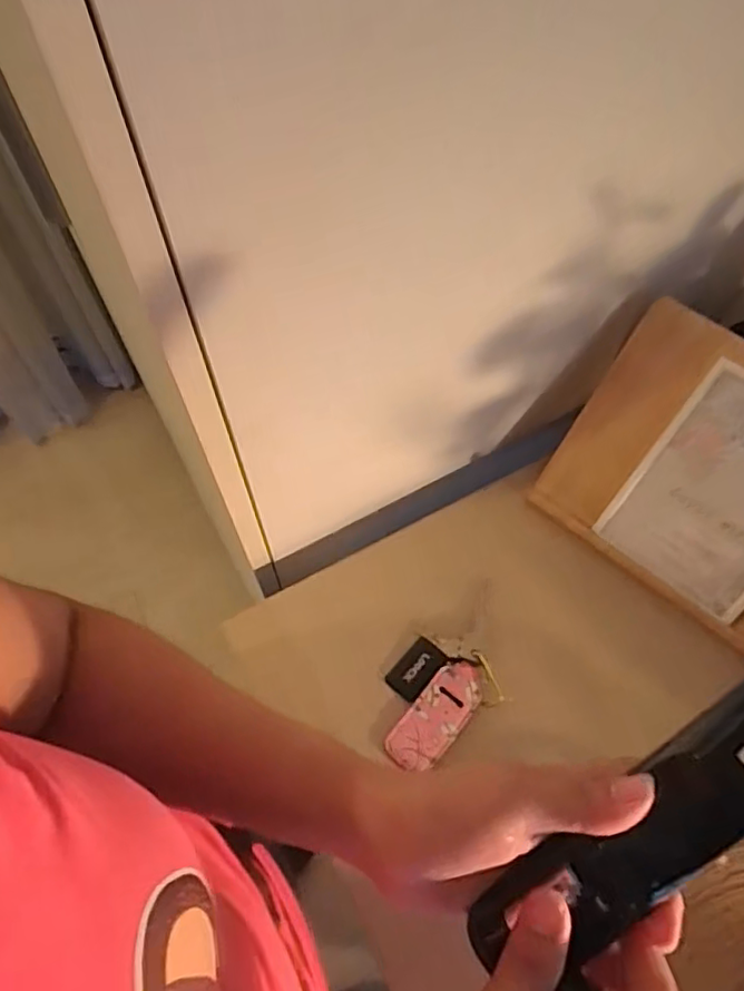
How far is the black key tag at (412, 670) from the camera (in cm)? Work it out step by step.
Opposite edges: (436, 645), (395, 693)
Actual size ~ 5.2 cm
Size in pixels = sqrt((436 - 395)**2 + (693 - 645)**2) = 63 px
Focal length ~ 650 px
Depth = focal length * actual size / size in pixels = 650 * 5.2 / 63 = 53.7 cm
